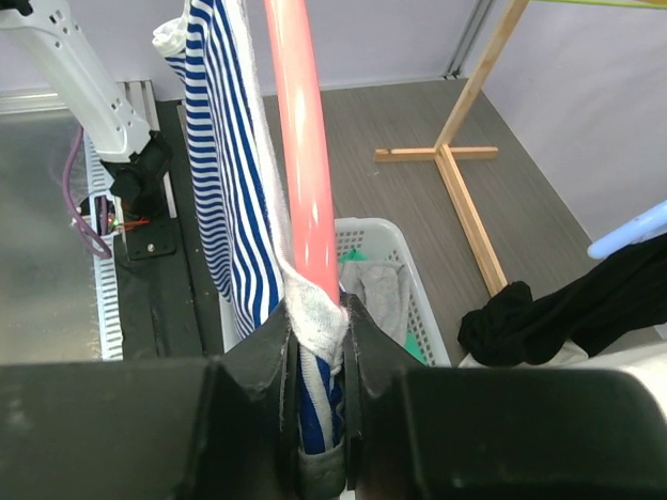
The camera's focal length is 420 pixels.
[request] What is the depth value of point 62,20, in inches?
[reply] 16.6
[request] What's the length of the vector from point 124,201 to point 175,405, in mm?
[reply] 677
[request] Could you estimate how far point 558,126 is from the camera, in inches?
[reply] 33.0
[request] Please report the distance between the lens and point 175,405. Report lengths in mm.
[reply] 33
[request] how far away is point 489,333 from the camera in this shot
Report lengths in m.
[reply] 0.580
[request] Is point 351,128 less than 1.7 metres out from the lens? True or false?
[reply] True.
